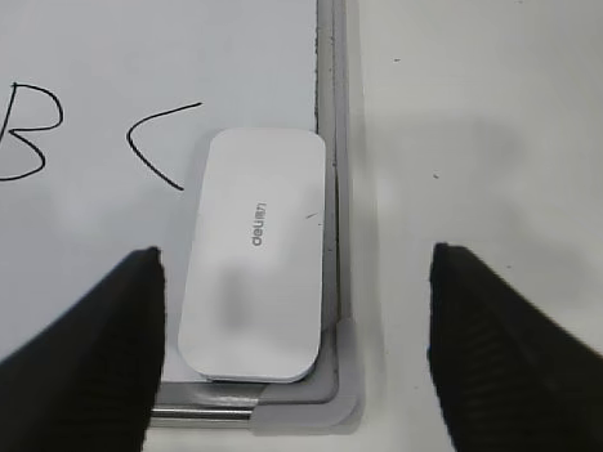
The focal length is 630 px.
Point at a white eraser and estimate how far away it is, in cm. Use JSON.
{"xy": [255, 254], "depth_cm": 29.3}
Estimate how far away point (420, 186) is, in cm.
36.3
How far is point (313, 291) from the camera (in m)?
0.283
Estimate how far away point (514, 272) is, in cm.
33.2
